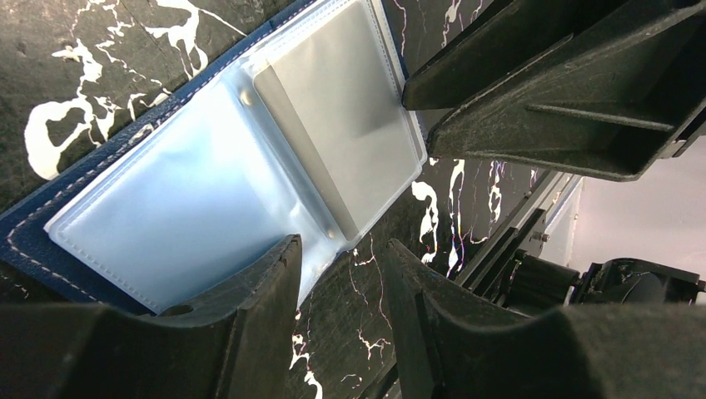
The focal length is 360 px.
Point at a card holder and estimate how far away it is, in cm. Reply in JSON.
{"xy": [285, 154], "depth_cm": 13.1}
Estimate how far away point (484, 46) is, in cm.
14.6
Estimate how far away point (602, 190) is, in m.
0.557
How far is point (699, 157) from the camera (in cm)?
45.4
